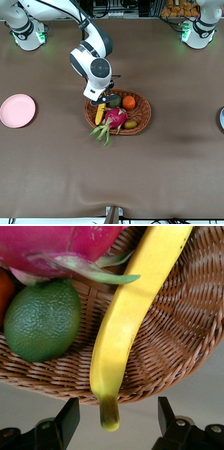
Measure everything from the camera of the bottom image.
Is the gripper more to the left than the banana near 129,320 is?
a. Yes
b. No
a
